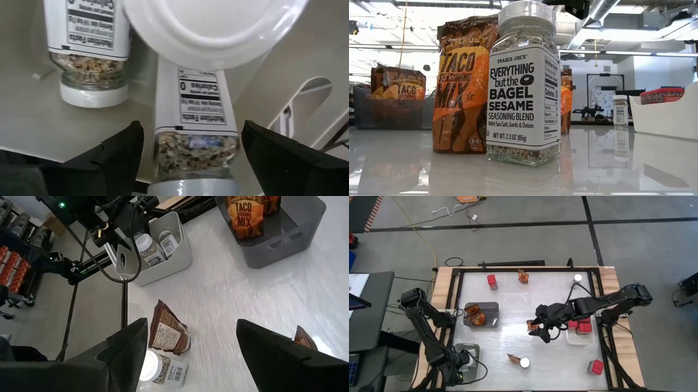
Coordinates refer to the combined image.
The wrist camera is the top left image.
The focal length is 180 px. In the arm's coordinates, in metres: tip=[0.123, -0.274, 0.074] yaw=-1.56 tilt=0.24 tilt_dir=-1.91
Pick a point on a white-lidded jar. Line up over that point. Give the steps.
White-lidded jar: at (197, 120)
Where the gripper would land: (192, 130)
Gap right in the picture ~ -0.004 m
Gap up in the picture ~ 0.019 m
Picture right, in the arm's axes = (cos(yaw), sin(yaw)) = (cos(-1.56), sin(-1.56)) = (0.011, -1.000)
Picture up, in the arm's axes = (-sin(yaw), cos(yaw)) = (1.000, 0.011)
Move = gap right * picture right + gap up * picture up = -0.004 * (0.011, -1.000) + 0.019 * (1.000, 0.011) = (0.019, 0.004) m
Target = tip + move = (0.123, -0.274) + (0.019, 0.004) = (0.142, -0.270) m
Distance to move = sqrt(0.019**2 + 0.004**2) = 0.019 m
Already lined up (within 0.02 m)? 0.019 < 0.02, so yes
